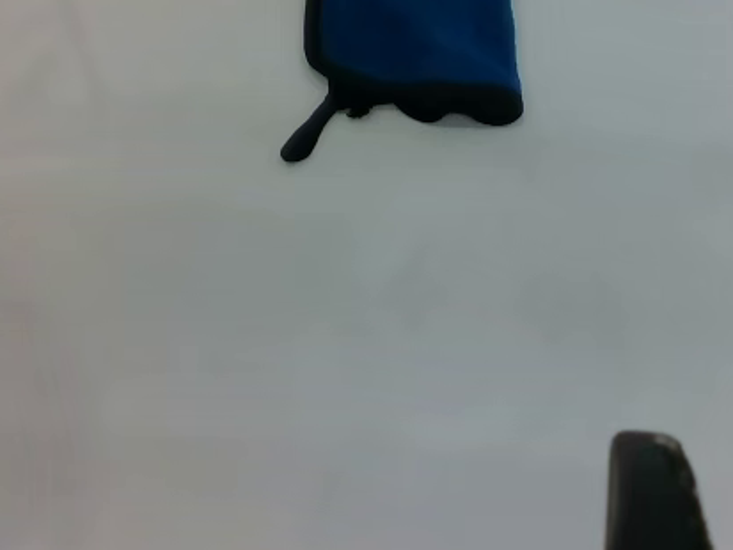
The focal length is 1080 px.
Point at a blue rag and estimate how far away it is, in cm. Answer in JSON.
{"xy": [416, 23], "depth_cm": 57.2}
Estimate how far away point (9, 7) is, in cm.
57.8
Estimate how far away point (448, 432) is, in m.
0.487
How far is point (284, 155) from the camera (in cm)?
54.4
